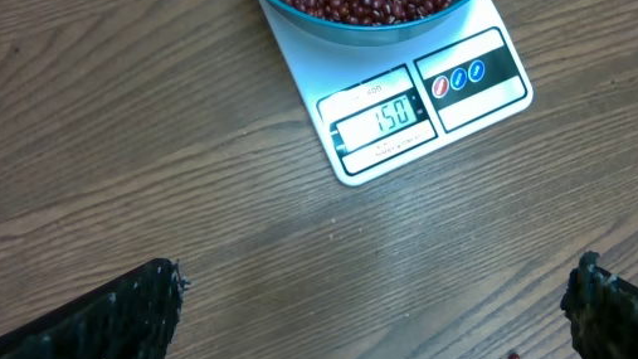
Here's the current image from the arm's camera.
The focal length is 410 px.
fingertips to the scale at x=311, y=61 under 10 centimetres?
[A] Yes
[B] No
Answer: [B]
